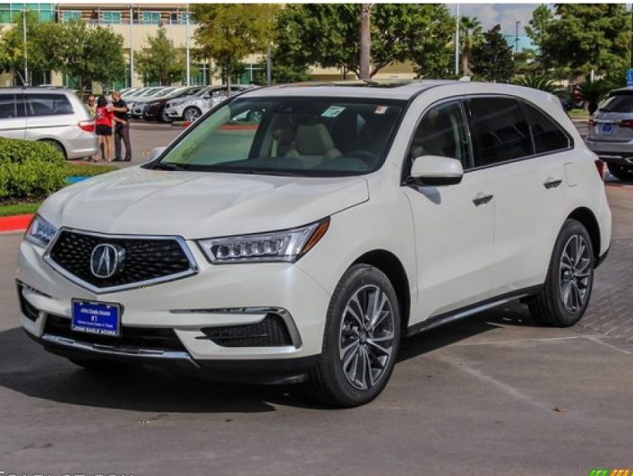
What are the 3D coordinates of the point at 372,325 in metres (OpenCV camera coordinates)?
(0.31, 0.49, 6.79)

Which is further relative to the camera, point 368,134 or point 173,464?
point 368,134

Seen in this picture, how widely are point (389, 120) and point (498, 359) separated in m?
1.81

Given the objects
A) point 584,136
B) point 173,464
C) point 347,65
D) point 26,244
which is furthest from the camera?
point 347,65

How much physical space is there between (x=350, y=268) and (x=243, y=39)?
45.9 metres

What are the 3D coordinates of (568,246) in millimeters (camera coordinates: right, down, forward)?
(1830, 65, 8857)

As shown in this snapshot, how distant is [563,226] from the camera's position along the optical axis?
8764 millimetres

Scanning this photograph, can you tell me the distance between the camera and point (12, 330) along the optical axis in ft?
29.2

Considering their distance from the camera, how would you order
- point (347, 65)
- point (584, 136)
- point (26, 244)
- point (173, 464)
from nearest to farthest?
point (173, 464) → point (26, 244) → point (584, 136) → point (347, 65)

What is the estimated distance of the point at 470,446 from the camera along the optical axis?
19.8 ft

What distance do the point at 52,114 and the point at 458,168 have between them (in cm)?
1755

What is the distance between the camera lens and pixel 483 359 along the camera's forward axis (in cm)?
803

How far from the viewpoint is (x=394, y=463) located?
5742 mm

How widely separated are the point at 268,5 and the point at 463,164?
45.3 metres

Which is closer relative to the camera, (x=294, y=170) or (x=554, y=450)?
(x=554, y=450)

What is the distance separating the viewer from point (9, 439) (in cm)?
611

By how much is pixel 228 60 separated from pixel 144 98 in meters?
4.97

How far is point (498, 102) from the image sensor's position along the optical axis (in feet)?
27.5

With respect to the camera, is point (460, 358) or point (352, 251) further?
point (460, 358)

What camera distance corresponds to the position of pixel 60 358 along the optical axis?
794 centimetres

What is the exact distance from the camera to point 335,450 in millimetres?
5950

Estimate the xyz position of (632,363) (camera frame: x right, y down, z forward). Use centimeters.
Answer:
(206, 82, 795)

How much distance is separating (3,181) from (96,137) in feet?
27.0
